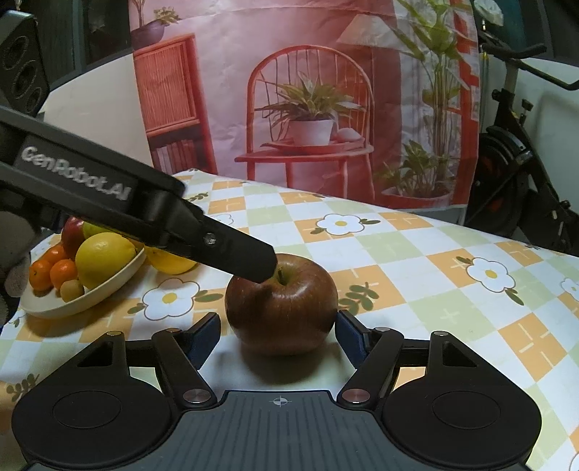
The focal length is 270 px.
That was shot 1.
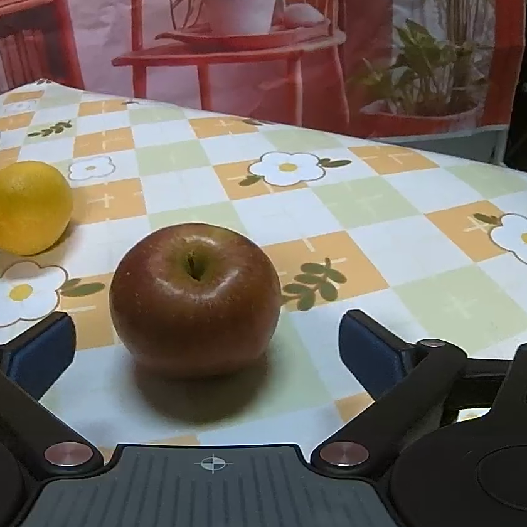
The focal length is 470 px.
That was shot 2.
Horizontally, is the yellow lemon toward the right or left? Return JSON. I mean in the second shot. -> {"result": "left"}
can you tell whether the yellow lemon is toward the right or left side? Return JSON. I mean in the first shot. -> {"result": "left"}
